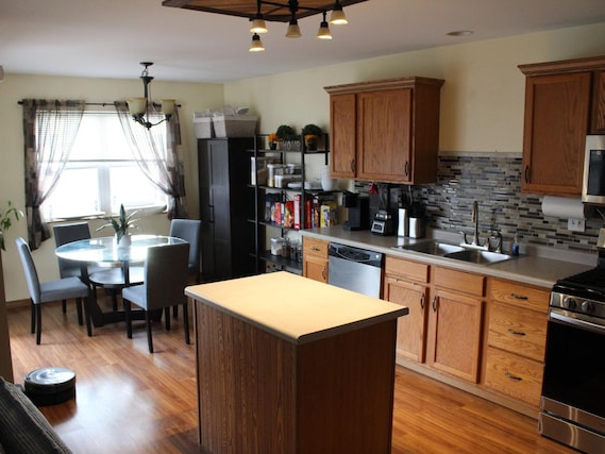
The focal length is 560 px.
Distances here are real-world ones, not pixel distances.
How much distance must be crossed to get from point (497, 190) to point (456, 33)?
115cm

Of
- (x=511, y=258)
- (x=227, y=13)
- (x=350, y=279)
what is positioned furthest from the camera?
(x=350, y=279)

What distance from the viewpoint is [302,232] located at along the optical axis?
504cm

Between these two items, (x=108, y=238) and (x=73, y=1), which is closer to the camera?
(x=73, y=1)

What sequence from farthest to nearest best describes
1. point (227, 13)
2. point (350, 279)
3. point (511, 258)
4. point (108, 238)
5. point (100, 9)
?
point (108, 238), point (350, 279), point (511, 258), point (100, 9), point (227, 13)

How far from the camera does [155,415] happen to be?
3.55 meters

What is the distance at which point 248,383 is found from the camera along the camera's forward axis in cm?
270

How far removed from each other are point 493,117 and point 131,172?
410cm

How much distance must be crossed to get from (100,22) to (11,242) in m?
3.31

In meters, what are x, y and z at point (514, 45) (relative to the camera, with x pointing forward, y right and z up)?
(3.90, 1.46, 1.25)

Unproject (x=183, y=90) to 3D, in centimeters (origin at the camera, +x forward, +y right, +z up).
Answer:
(670, -142, 163)

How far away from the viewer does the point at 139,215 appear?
257 inches

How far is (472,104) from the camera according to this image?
420 centimetres

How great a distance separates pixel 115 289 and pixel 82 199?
129 cm

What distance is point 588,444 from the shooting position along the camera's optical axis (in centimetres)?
312

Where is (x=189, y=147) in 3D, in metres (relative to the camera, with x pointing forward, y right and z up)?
(6.84, -1.38, 0.97)

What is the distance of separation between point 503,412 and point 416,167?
1.83 m

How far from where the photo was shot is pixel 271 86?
617 cm

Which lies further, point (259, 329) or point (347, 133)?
point (347, 133)

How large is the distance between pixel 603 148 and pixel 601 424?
151 cm

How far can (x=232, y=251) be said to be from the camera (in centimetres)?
634

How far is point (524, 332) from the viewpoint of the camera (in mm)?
3447

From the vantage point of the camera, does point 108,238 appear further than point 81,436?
Yes
